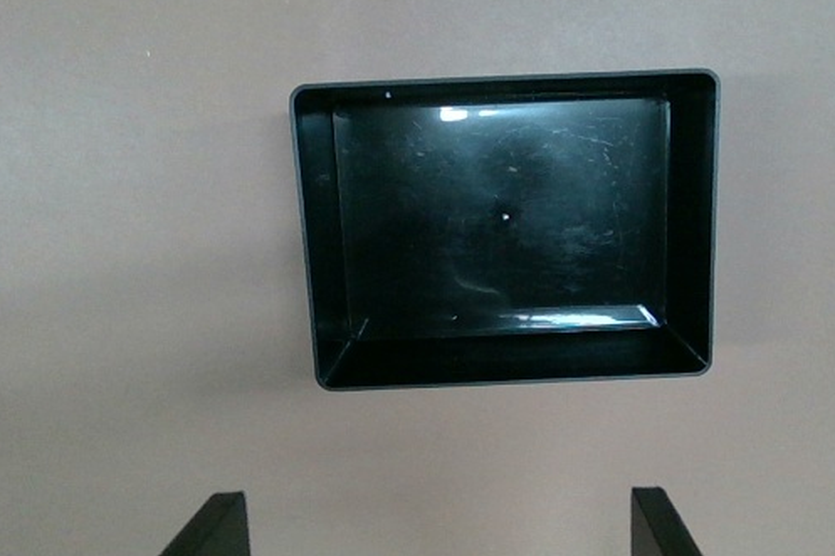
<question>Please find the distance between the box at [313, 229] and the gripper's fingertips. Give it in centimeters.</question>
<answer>About 38.9 cm.</answer>
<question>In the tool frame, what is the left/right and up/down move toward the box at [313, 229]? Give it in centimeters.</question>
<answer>Left by 12.2 cm; up by 4.5 cm.</answer>
